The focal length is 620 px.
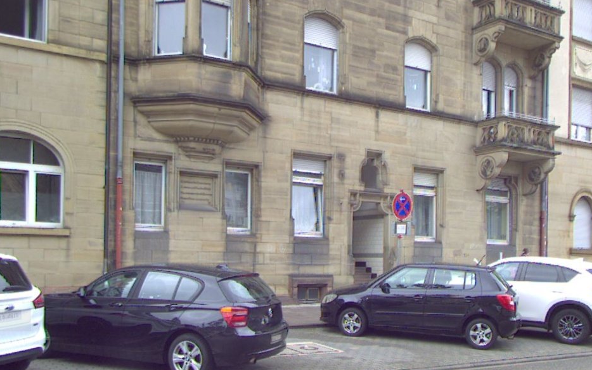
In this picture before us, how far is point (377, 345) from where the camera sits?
10695 millimetres

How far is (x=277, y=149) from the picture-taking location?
1619 cm

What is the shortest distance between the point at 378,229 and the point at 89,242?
28.3 feet

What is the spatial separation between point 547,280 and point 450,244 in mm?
6452

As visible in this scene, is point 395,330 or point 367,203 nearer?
point 395,330

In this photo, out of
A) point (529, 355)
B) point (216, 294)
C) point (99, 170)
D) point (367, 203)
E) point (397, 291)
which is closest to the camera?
point (216, 294)

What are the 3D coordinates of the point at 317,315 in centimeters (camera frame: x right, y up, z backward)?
(45, -263, -1293)

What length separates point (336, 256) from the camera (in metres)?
17.0

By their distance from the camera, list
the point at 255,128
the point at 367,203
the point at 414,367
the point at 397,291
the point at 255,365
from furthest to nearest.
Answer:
the point at 367,203 > the point at 255,128 > the point at 397,291 > the point at 414,367 > the point at 255,365

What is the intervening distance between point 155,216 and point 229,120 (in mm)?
2787

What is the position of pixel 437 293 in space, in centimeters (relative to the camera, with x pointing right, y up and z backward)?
(266, -196, -1169)

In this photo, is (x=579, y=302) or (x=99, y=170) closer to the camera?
(x=579, y=302)

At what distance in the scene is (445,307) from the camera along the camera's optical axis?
11.6m

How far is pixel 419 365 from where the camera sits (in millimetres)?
9310

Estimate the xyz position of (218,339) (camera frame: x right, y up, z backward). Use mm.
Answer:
(-960, -1856, -7617)

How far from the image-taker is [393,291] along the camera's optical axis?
1198 cm

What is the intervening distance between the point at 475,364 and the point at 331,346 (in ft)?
7.74

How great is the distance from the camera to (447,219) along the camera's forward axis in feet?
63.4

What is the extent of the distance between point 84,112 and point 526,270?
9981mm

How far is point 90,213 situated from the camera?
1342 centimetres

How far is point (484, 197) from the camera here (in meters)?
21.5

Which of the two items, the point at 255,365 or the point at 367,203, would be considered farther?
the point at 367,203

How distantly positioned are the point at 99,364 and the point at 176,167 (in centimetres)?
708
